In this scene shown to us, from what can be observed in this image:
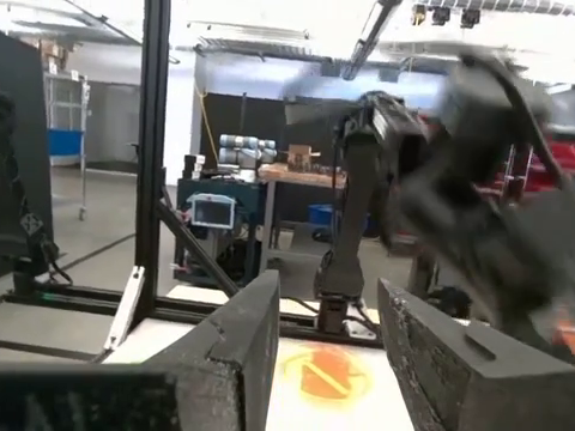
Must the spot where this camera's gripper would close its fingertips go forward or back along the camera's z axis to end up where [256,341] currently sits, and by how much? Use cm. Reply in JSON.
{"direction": "back", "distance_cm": 3.7}

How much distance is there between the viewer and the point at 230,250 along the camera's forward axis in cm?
296.4

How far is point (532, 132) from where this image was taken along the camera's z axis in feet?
0.74

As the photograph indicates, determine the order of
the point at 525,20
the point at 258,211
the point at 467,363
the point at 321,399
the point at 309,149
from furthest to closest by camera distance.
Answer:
the point at 525,20, the point at 309,149, the point at 258,211, the point at 321,399, the point at 467,363

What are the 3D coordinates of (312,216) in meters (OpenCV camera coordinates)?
(0.230, 0.006, 3.671)

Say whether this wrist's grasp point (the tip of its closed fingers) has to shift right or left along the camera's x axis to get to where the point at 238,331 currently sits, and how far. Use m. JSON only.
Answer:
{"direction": "left", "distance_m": 0.019}

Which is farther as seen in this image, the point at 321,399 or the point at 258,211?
the point at 258,211

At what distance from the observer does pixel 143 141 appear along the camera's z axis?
0.66 m

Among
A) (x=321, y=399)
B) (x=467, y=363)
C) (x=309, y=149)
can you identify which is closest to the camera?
(x=467, y=363)

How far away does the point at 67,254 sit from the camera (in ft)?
10.56

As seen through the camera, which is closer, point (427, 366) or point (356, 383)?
point (427, 366)

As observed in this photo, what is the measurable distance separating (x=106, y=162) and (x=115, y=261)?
199.4 centimetres

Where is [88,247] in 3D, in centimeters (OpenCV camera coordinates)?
(-180.1, 28.6, 346.9)

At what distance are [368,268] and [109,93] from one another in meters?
3.67

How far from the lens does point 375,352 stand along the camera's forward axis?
0.69m

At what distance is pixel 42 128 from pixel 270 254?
1909 millimetres

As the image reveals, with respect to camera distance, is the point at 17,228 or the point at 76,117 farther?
the point at 76,117

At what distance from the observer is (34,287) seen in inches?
28.61

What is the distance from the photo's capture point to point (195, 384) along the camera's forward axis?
4.2cm

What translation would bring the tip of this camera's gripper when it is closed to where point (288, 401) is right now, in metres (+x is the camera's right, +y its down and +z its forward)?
(-0.009, 0.240, 0.428)

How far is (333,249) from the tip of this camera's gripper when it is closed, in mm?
565

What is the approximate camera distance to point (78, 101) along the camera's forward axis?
415.1 cm

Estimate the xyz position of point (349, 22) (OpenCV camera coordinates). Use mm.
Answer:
(721, -2268, 4539)

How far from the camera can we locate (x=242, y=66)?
4923 millimetres

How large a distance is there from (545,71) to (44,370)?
5651 millimetres

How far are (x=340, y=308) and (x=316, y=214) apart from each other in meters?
2.94

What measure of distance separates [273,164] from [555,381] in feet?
10.58
